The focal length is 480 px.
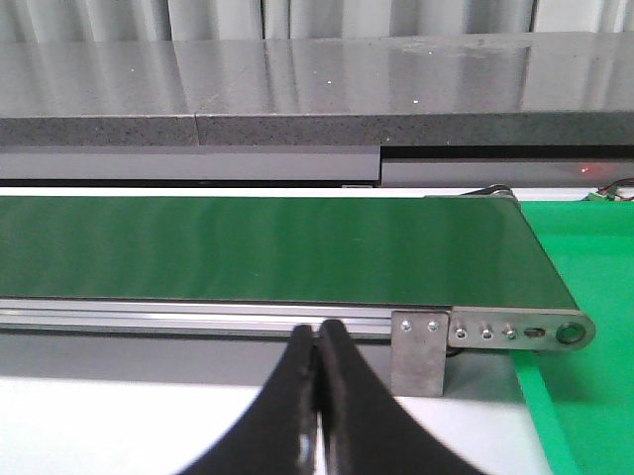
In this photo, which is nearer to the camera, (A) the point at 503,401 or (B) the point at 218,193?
(A) the point at 503,401

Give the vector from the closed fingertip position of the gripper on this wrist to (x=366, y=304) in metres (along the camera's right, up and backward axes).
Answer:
(0.027, -0.016, -0.183)

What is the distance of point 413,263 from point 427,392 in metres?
0.085

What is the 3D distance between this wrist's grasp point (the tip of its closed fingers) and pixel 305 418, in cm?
4.2

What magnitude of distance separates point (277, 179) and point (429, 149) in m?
0.191

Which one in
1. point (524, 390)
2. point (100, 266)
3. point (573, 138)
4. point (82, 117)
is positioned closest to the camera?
point (524, 390)

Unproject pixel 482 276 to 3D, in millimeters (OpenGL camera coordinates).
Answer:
(106, -32, -318)

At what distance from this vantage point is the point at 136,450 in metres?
0.300

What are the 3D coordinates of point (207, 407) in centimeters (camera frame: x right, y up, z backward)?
(-7.6, -12.1, -32.7)

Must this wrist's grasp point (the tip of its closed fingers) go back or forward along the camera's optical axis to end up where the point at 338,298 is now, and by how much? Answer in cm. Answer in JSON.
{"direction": "forward", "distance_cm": 18.8}

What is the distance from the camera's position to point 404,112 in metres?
0.554

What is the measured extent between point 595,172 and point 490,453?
0.406 metres

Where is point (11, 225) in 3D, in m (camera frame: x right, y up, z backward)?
(-0.261, 0.002, -0.412)

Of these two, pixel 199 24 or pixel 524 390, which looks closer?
pixel 524 390

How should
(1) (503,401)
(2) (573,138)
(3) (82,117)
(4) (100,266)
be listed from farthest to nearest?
(3) (82,117)
(2) (573,138)
(4) (100,266)
(1) (503,401)

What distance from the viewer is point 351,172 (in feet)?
1.974

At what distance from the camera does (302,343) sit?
10.0cm

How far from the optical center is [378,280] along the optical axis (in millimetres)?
319

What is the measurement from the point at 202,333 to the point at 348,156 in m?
0.325

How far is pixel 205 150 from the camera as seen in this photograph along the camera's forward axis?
0.608 meters

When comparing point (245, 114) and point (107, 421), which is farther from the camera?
point (245, 114)

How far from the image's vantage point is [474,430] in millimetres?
298

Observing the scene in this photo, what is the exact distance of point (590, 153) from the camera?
0.562 meters

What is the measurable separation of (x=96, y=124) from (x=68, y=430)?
396 millimetres

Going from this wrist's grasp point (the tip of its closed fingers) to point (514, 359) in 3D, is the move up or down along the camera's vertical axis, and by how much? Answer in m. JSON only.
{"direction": "down", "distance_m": 0.050}

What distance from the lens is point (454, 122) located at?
1.788ft

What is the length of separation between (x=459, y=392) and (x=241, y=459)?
290mm
